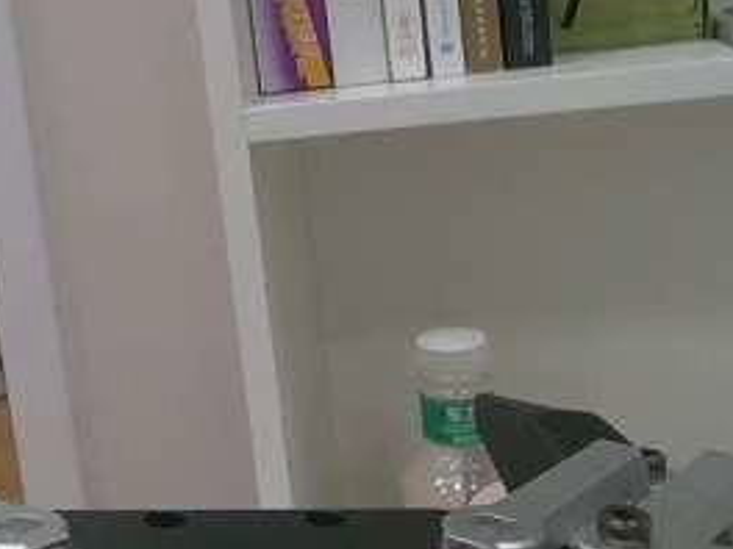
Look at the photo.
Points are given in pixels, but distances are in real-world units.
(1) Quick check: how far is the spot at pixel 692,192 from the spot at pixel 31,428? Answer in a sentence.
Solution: That's roughly 53.7 cm.
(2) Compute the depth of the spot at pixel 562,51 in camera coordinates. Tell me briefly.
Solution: Somewhere near 67.3 cm.
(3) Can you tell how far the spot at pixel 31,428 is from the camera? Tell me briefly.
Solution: Maybe 88.2 cm.
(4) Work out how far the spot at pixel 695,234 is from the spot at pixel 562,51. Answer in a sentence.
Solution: My estimate is 21.3 cm.
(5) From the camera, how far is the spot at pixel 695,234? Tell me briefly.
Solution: Maybe 82.2 cm.
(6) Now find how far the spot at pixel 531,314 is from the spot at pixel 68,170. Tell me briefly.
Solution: Just about 36.9 cm.
